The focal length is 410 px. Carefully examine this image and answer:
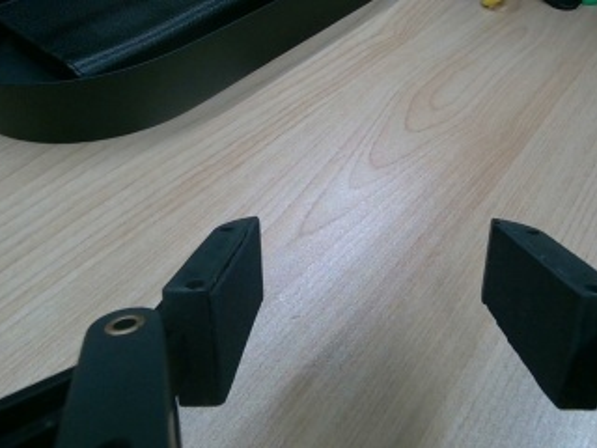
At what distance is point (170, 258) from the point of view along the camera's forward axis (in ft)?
0.50

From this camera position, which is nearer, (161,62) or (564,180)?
(564,180)

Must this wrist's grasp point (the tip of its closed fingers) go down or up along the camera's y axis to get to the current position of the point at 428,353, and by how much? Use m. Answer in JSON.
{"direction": "down", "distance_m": 0.033}

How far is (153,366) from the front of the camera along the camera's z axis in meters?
0.06

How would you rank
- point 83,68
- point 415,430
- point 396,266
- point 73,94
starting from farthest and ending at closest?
point 83,68 > point 73,94 > point 396,266 > point 415,430

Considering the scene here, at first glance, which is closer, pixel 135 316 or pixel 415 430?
pixel 135 316

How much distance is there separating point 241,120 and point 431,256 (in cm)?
11.2

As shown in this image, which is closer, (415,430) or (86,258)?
(415,430)

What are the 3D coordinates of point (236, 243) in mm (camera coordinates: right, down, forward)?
(-13, 4, 89)

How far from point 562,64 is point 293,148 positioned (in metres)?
0.16

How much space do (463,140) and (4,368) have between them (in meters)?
0.19

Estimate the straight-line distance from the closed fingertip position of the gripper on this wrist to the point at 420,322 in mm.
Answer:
36

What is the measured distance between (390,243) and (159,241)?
0.09m

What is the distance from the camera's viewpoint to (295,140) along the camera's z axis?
187 mm

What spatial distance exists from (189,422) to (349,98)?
15.9 centimetres

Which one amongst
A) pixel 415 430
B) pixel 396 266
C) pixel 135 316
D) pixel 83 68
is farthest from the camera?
pixel 83 68

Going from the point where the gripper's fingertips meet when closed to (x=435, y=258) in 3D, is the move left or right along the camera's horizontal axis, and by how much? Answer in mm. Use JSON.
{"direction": "right", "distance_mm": 30}

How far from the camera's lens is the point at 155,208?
0.553ft

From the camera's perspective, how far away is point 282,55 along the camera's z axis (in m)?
0.23

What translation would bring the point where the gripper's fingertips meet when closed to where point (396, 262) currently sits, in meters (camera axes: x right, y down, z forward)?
(0.015, 0.006, 0.032)

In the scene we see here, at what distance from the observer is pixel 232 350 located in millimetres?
82

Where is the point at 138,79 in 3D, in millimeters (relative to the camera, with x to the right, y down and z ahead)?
(-69, -63, 182)

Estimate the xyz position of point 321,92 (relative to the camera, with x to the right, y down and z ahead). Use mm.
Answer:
(12, -68, 209)

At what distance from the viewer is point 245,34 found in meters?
0.20

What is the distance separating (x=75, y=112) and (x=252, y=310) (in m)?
0.14

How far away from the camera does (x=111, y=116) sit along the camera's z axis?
0.19 metres

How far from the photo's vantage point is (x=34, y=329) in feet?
0.46
